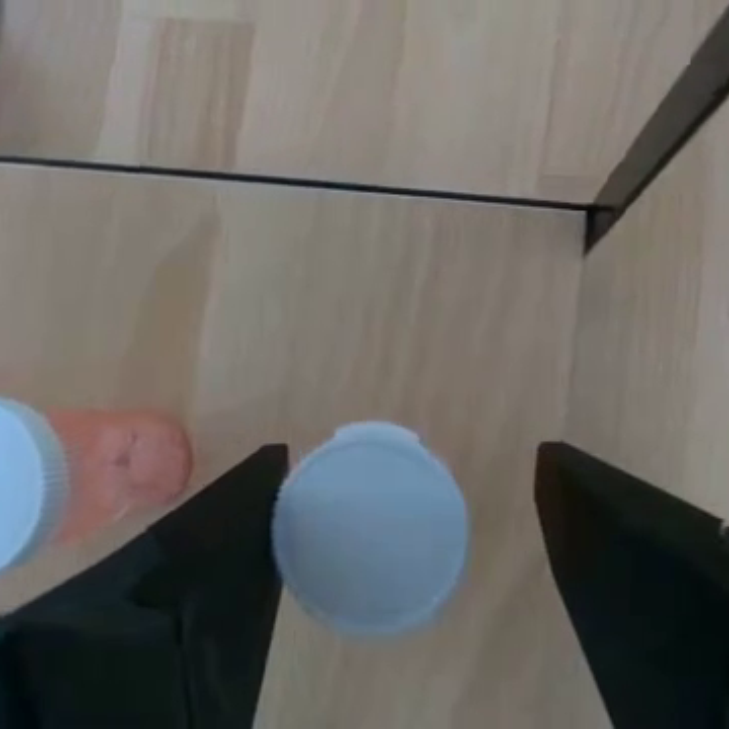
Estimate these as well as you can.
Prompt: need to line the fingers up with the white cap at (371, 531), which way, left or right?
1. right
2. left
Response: 2

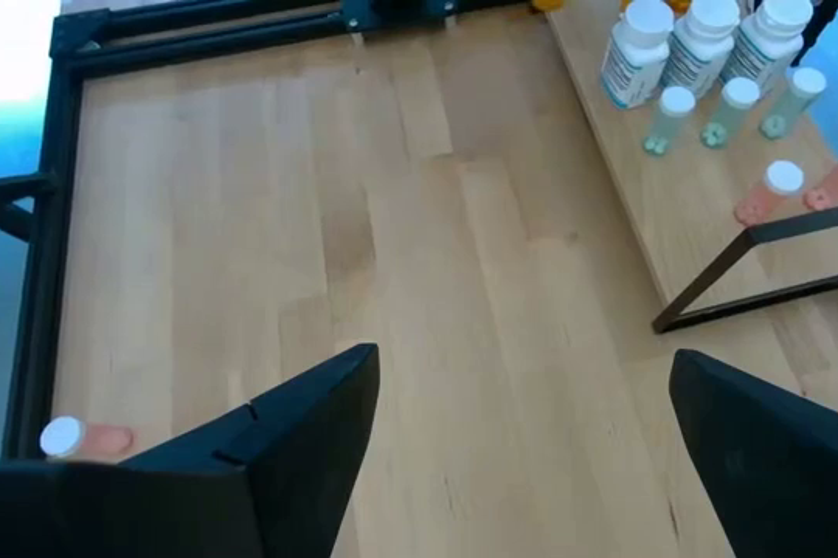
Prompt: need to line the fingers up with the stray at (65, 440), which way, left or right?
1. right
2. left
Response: 2

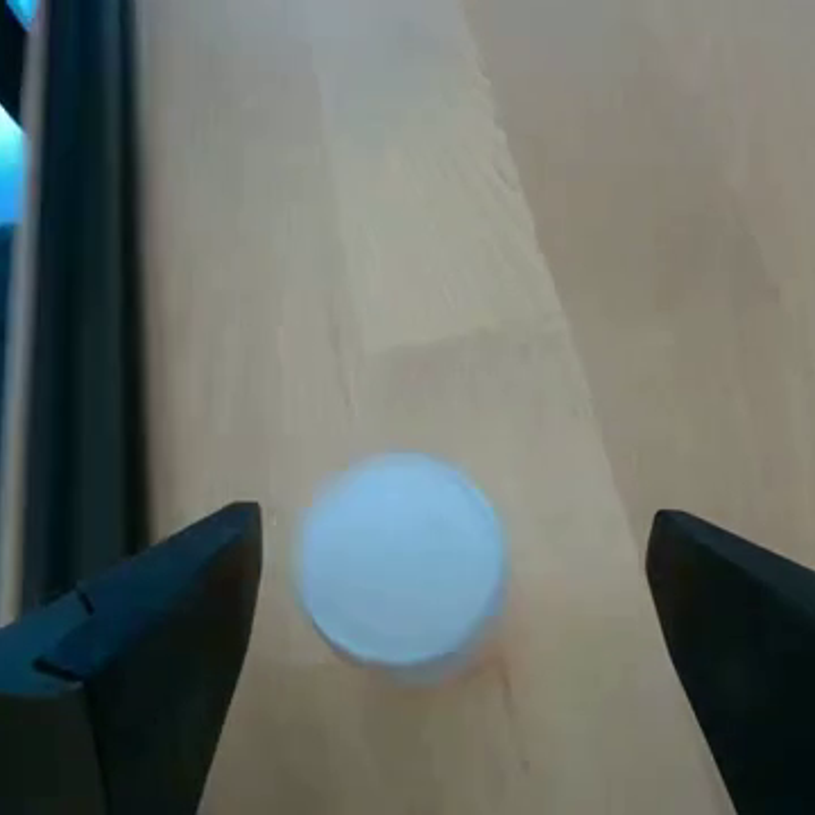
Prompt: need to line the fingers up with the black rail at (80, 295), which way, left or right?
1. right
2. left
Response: 2

